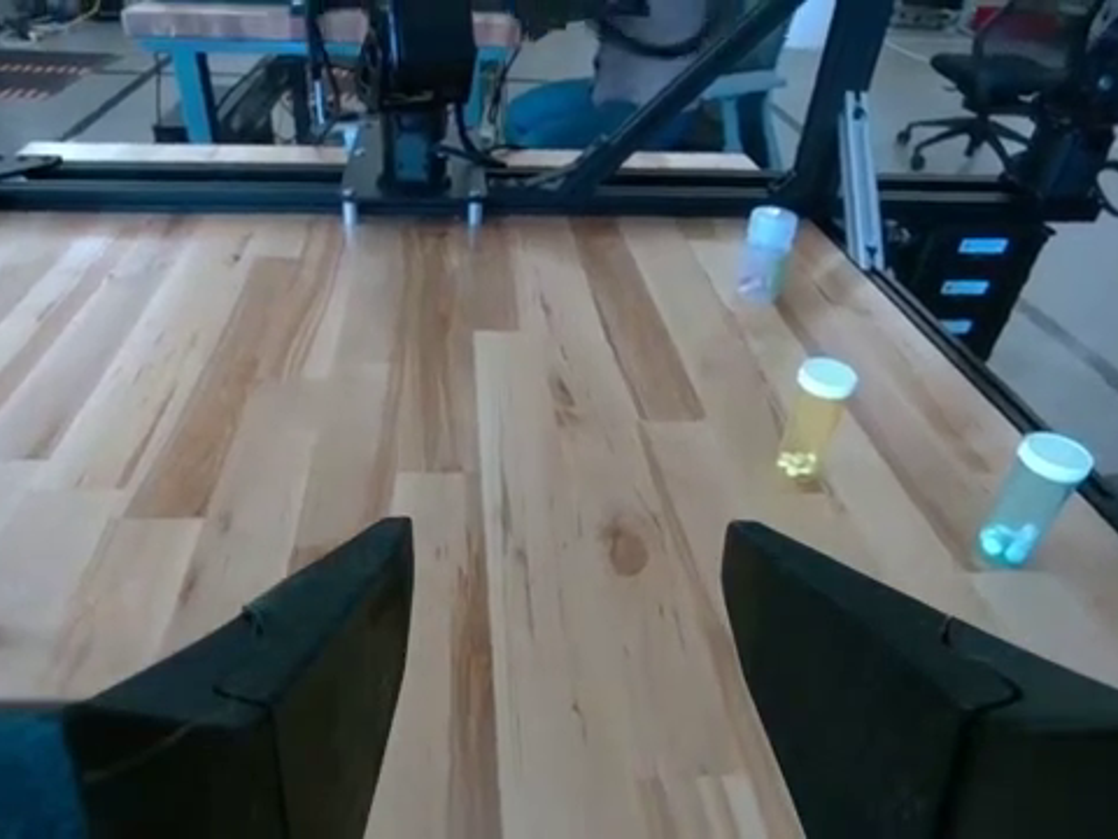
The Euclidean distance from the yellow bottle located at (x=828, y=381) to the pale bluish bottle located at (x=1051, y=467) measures 9.8 centimetres.
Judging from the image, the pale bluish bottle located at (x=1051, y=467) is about 6.8 centimetres long.
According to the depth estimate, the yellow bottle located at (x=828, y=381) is 36.4 centimetres from the camera.
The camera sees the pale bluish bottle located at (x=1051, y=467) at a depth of 31.8 centimetres.
